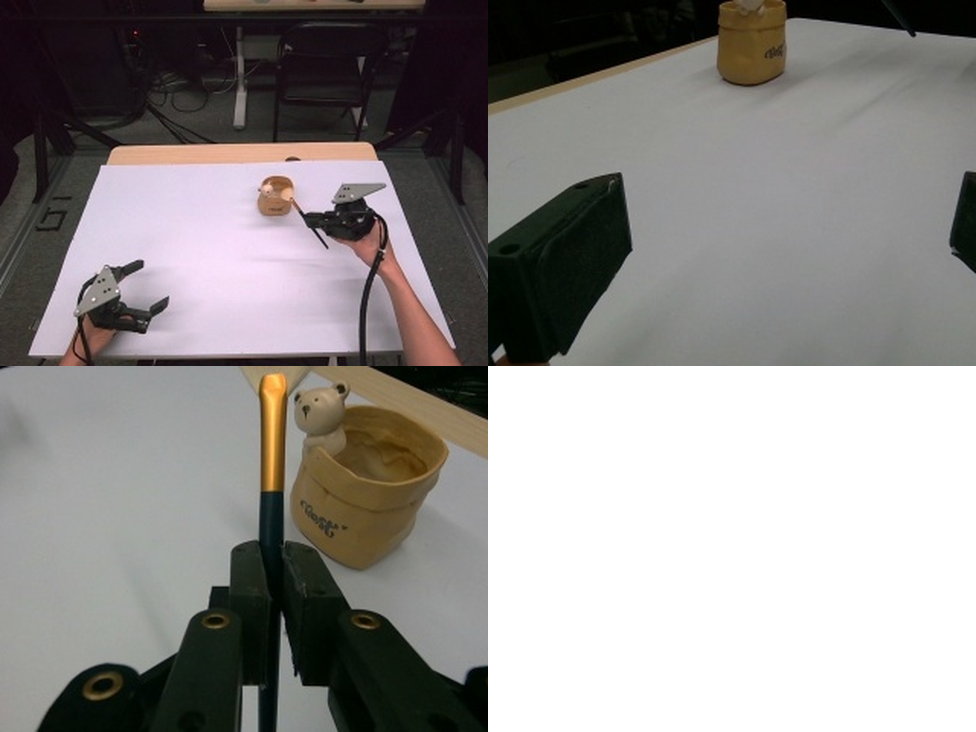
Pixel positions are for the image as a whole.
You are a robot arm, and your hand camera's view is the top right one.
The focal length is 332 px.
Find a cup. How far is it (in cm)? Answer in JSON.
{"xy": [751, 49], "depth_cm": 35.6}
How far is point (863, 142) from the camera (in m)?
0.28
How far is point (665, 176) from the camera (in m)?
0.25
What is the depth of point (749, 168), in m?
0.25
